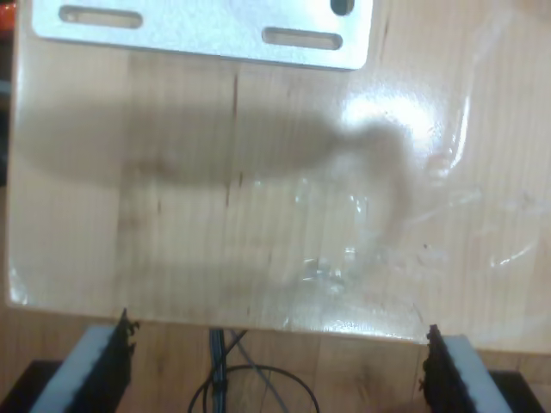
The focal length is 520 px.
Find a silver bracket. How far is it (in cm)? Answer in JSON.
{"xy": [206, 35], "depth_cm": 20.8}
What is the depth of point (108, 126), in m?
0.215
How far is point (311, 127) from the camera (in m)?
0.219
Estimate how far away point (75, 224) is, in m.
0.220
